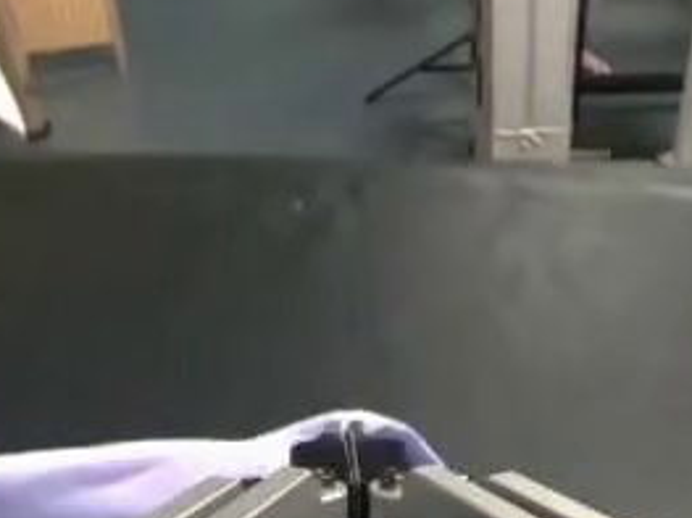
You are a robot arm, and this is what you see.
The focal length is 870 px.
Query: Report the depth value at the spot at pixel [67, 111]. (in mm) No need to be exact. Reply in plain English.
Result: Somewhere near 2521 mm.
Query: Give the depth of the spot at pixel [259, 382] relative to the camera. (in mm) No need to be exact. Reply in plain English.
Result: Maybe 386 mm.
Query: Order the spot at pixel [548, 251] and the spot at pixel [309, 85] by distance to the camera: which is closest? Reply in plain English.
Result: It looks like the spot at pixel [548, 251] is nearer.
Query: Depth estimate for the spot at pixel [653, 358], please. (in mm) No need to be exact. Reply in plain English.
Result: About 384 mm.
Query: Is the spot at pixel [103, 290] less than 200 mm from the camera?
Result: No
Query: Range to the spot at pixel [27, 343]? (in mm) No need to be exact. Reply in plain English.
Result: About 417 mm.
